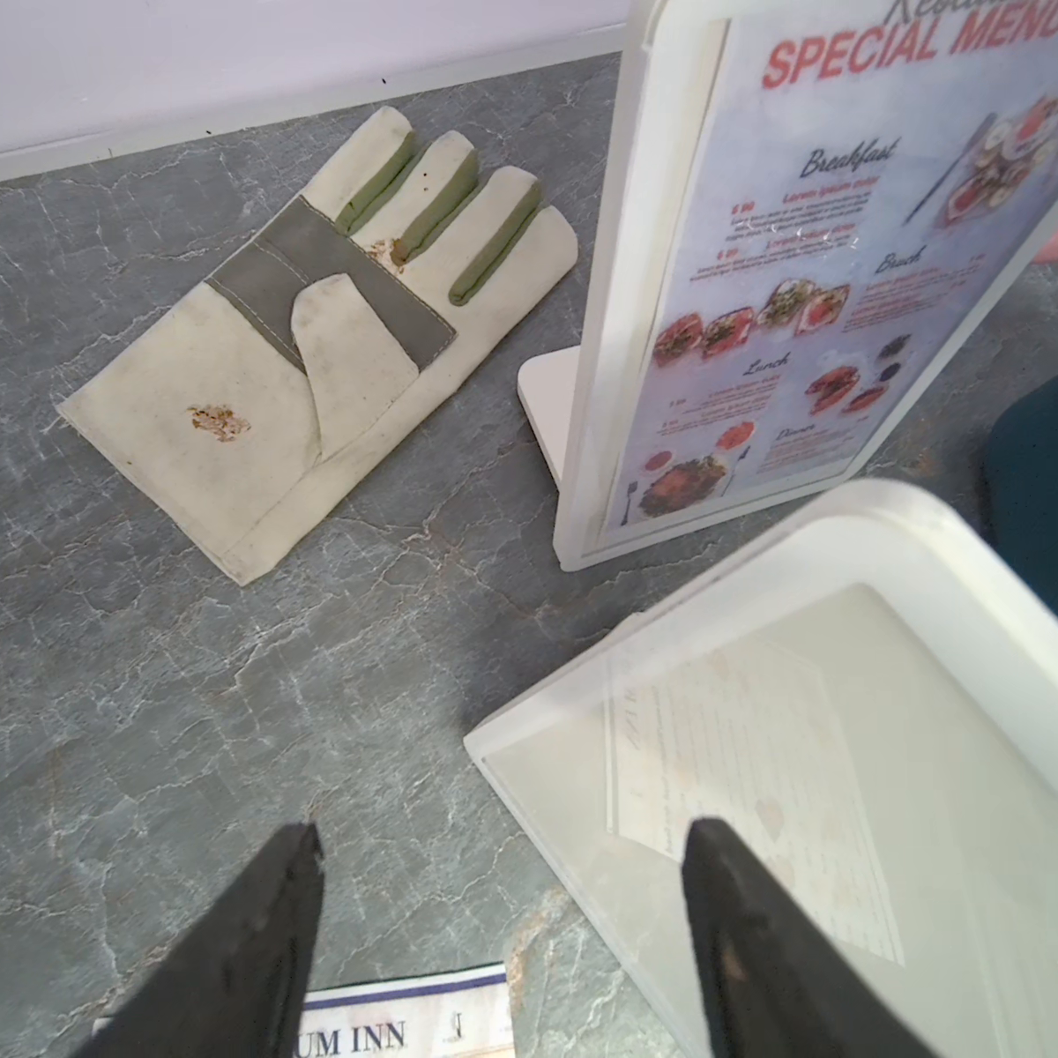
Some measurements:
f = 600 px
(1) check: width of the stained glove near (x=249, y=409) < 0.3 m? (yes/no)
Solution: Yes
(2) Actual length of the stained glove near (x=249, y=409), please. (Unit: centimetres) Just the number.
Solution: 24.1
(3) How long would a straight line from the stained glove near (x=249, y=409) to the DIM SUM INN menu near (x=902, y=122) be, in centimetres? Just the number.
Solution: 27.5
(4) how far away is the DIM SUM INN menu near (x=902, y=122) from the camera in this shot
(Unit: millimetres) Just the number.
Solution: 149
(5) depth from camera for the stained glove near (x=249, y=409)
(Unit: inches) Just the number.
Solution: 11.9
